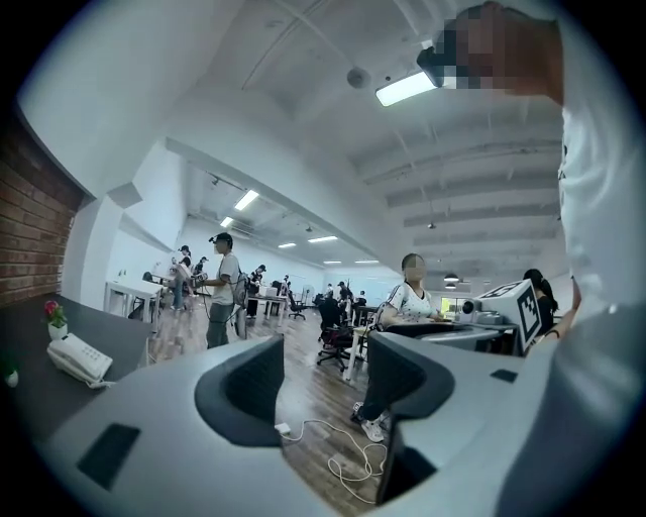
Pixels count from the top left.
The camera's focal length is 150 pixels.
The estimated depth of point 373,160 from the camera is 2.30 m.
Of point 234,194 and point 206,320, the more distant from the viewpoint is point 234,194.
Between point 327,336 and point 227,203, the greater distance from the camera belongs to point 227,203.
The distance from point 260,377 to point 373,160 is 3.02 m.
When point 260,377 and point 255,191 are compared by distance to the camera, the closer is point 260,377.
